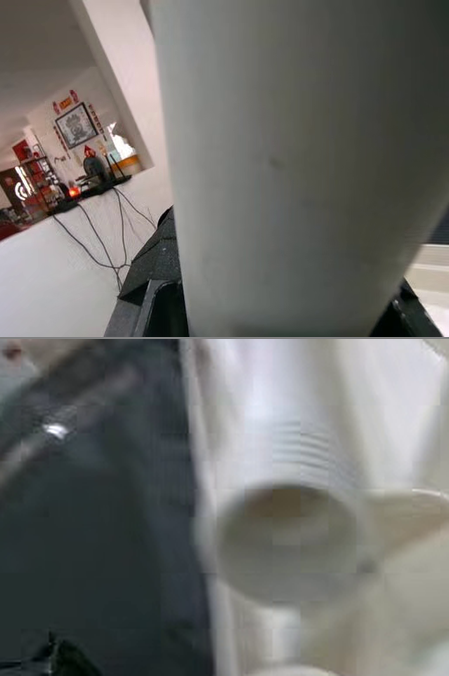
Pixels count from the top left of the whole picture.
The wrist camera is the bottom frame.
In the actual world, the spot at pixel column 309, row 595 is how far from the spot at pixel column 168, row 603? Use cm. Roughly is fine. Tell me briefly.
Best guess: 14 cm.
Let me check the distance from the spot at pixel column 55, row 673 to the spot at pixel column 388, row 340. Use cm. Roughly is fine. Tell me briefly.
About 31 cm.
Which is closer: the spot at pixel column 168, row 603, the spot at pixel column 409, row 507? Tell me briefly.
That's the spot at pixel column 409, row 507.
